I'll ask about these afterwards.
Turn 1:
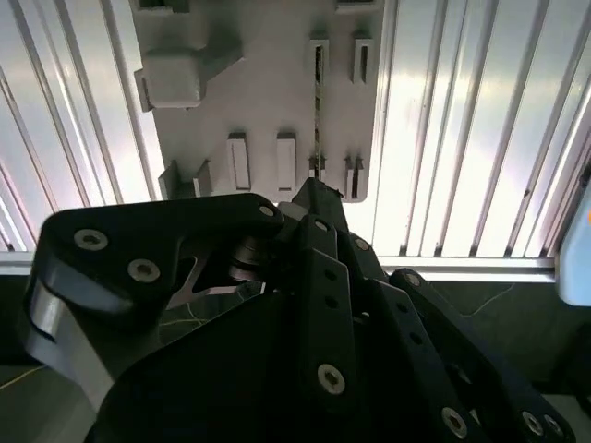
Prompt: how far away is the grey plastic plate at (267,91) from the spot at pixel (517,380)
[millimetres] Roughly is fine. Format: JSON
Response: {"estimate_mm": 293}

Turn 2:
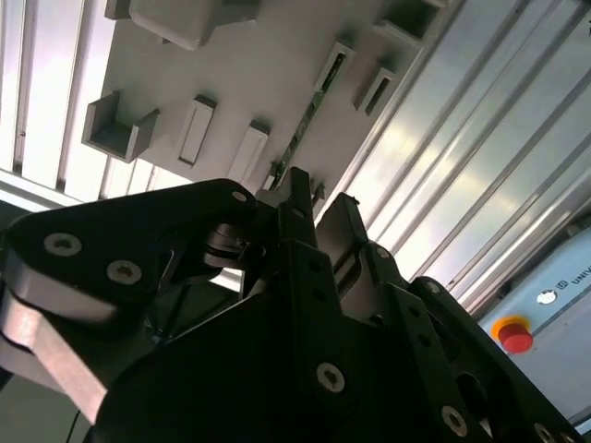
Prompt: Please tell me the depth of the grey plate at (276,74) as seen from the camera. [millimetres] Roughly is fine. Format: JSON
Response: {"estimate_mm": 277}

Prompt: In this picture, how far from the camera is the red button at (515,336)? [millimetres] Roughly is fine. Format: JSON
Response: {"estimate_mm": 350}

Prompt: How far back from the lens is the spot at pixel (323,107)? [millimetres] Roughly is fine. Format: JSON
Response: {"estimate_mm": 288}

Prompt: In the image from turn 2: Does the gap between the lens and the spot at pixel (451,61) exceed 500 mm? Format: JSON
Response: {"estimate": false}

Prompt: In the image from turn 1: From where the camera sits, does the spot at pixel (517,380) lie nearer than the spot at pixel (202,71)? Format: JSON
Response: {"estimate": true}

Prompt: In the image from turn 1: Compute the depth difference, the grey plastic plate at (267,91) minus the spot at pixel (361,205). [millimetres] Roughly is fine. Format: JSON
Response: {"estimate_mm": -66}

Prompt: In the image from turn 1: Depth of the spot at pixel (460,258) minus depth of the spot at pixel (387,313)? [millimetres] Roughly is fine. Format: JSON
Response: {"estimate_mm": 331}

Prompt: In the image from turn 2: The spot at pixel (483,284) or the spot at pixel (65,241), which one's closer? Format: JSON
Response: {"estimate": "spot at pixel (65,241)"}

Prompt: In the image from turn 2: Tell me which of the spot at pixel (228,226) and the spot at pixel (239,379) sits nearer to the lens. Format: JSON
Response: {"estimate": "spot at pixel (239,379)"}

